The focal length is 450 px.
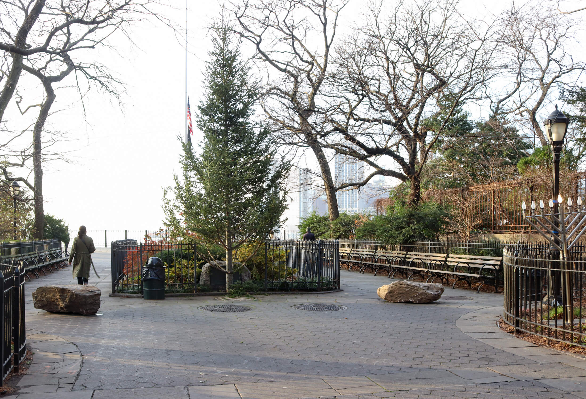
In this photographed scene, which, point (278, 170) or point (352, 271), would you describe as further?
point (352, 271)

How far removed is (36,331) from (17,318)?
2.41 meters

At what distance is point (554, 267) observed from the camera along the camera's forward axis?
26.4 feet

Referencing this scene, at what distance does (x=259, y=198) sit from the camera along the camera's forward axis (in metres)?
11.4

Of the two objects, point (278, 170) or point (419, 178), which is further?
point (419, 178)

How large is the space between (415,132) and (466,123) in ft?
53.0

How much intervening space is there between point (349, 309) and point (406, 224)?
9.08 metres

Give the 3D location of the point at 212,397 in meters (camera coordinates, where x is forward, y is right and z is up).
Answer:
(4.40, -0.78, -1.94)

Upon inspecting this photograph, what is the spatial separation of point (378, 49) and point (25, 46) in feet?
42.6

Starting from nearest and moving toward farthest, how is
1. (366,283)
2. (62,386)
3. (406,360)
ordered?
(62,386) < (406,360) < (366,283)

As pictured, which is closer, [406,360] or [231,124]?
[406,360]

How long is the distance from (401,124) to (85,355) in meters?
15.9

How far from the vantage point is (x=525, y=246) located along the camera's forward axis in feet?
29.5

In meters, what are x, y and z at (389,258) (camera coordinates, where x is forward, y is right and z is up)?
(17.31, 3.73, -2.29)

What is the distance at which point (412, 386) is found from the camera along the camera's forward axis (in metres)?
4.75

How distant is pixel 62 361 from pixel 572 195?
48.7ft

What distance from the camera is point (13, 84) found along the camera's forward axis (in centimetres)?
1492

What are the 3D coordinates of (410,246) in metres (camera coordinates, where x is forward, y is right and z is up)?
(17.30, 4.54, -1.83)

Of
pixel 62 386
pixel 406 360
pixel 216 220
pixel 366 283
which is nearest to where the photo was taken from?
pixel 62 386

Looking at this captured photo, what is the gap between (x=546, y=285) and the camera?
32.7 ft

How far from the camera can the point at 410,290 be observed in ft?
34.5

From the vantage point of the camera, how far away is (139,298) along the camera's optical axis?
11.1 metres

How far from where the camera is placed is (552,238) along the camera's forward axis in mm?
9461
